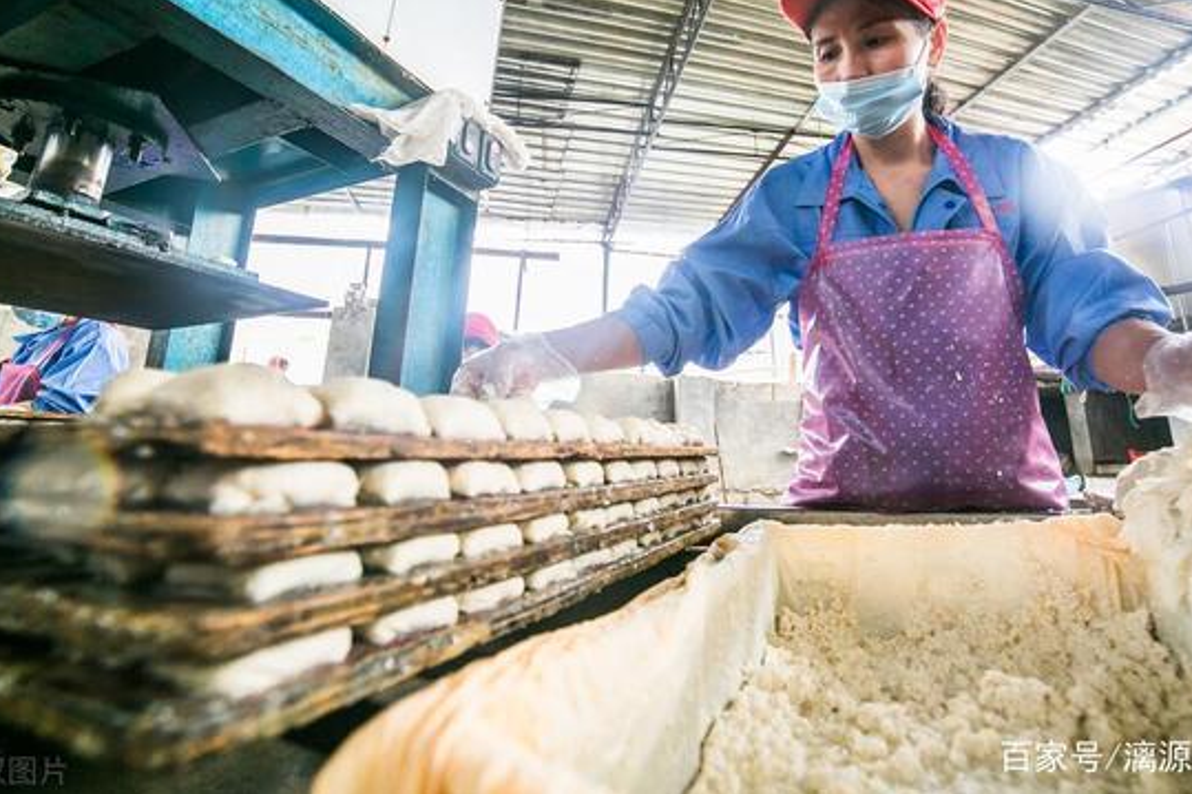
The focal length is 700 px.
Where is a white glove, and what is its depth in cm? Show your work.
Location: (511, 368)
Opposite edges: (452, 383), (562, 357)
Size in pixels = √((562 - 452)² + (383 - 357)²) = 113 px
Physical size ≈ 14.4 cm
Distance = focal length · physical size / size in pixels = 700 · 14.4 / 113 = 89.2 cm
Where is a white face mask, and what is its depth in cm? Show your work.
Location: (876, 98)
Opposite edges: (825, 118), (927, 78)
Size in pixels = √((927 - 825)² + (118 - 78)²) = 110 px
Physical size ≈ 16.1 cm
Distance = focal length · physical size / size in pixels = 700 · 16.1 / 110 = 102.5 cm
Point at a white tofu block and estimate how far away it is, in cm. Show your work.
Location: (262, 666)
Opposite edges: (153, 671), (352, 644)
Size in pixels = √((352 - 153)² + (671 - 644)²) = 201 px
Physical size ≈ 10.6 cm
Distance = focal length · physical size / size in pixels = 700 · 10.6 / 201 = 36.9 cm
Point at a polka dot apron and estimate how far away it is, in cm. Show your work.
Location: (918, 370)
Opposite edges: (852, 140), (945, 507)
Size in pixels = √((945 - 852)² + (507 - 140)²) = 379 px
Physical size ≈ 52.1 cm
Distance = focal length · physical size / size in pixels = 700 · 52.1 / 379 = 96.2 cm
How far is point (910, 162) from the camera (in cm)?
108.3
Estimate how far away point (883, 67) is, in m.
1.002
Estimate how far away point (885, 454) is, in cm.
95.0
